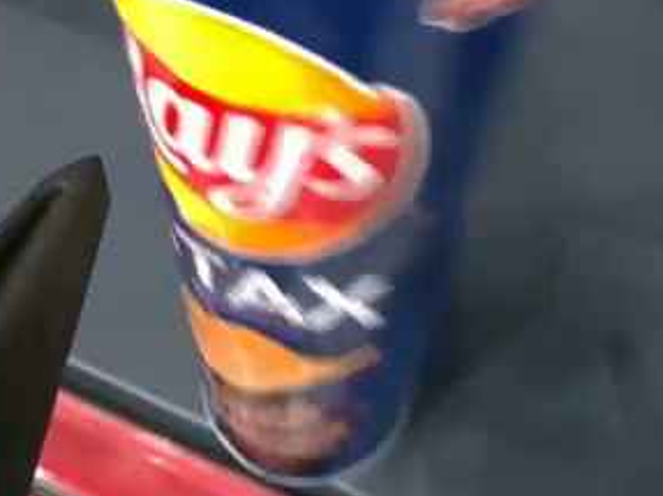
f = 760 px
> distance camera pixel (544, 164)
31.1 centimeters
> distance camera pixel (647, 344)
27.0 centimeters
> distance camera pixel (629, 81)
34.2 centimeters
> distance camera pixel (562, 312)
27.4 centimeters
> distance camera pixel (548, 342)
26.7 centimeters
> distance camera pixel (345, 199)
11.0 centimeters
